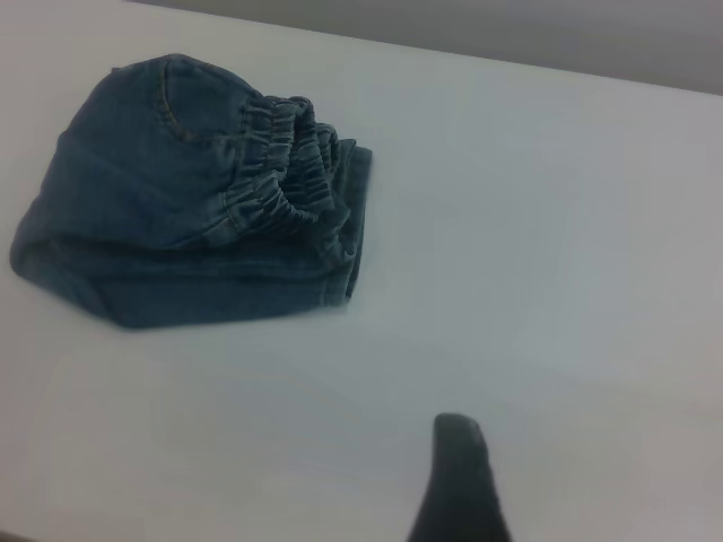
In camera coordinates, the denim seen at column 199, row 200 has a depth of 52.4cm.
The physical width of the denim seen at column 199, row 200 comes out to 26.5cm.
